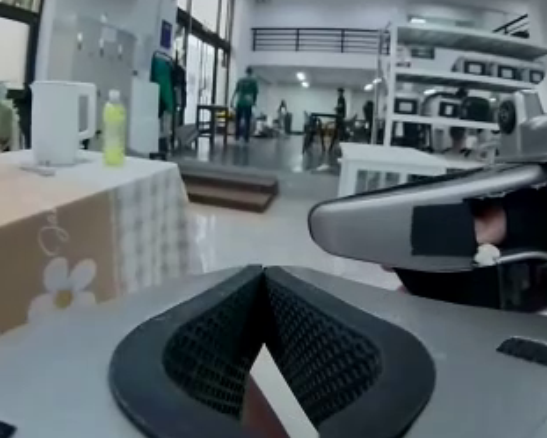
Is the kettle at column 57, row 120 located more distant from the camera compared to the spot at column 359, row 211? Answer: yes
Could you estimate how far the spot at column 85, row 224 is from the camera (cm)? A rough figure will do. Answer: 46 centimeters
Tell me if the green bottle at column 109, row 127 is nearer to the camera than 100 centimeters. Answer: yes
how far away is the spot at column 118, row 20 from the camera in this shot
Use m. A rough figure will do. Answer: 2.47 meters
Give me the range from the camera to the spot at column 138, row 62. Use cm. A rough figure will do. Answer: 298 centimeters
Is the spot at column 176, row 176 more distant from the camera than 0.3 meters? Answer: yes
